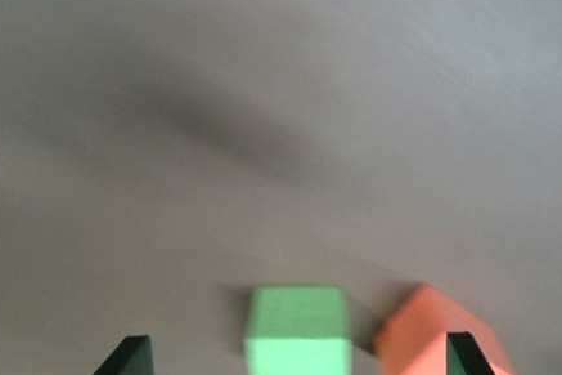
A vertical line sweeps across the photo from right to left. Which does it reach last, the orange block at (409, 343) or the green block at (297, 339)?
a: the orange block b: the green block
b: the green block

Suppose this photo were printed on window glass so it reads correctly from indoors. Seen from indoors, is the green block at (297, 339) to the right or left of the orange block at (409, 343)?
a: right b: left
b: left

